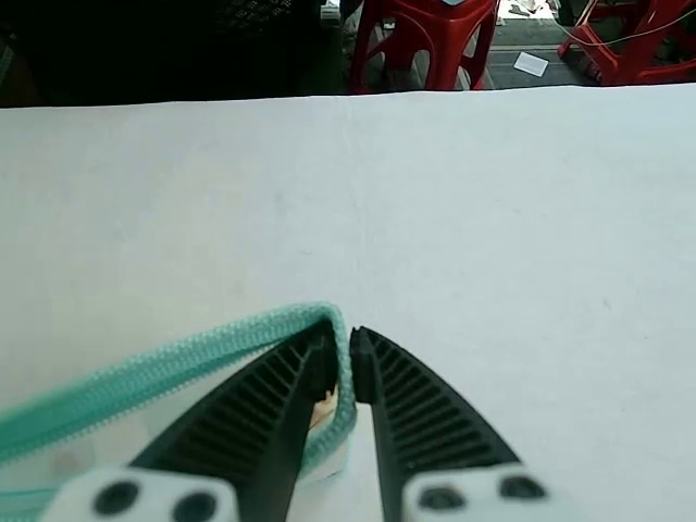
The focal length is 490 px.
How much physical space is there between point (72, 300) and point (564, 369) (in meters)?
0.294

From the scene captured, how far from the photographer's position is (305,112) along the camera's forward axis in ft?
1.148

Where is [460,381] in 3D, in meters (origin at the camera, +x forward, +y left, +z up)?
(0.289, -0.059, -0.070)

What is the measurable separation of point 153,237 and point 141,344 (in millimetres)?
67

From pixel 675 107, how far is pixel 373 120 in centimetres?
23.6

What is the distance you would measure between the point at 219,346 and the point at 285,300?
0.555ft

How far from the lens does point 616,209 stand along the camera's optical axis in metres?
0.340

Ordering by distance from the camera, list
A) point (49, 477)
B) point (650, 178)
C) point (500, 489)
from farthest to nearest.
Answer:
point (650, 178)
point (49, 477)
point (500, 489)

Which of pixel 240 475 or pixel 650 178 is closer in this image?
pixel 240 475

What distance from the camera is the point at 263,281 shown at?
0.991ft

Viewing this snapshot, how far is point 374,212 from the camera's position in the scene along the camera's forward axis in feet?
1.067

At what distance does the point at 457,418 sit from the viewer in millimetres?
98

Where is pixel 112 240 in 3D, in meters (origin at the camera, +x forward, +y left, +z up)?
(0.303, 0.152, 0.013)

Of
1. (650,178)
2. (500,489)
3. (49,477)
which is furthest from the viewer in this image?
(650,178)

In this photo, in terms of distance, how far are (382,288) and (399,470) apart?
0.221m

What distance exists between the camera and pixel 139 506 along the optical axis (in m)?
0.074

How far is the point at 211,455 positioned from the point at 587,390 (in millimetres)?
263

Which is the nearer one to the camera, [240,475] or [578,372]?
[240,475]

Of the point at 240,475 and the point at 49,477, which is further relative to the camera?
the point at 49,477

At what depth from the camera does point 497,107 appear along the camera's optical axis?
0.364m

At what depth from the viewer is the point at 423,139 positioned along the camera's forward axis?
0.349 metres

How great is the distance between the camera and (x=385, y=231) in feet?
1.052

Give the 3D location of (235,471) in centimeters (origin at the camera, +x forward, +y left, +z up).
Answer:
(8.6, 2.2, -3.7)
